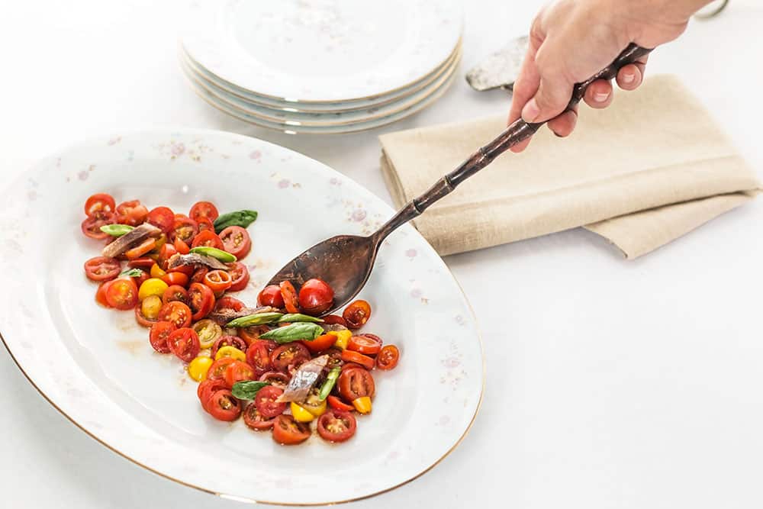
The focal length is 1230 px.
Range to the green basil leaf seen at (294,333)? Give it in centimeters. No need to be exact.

~71 centimeters

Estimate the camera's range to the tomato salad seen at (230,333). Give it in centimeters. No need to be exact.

~73 centimeters

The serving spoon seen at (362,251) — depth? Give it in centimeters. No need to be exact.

~76 centimeters

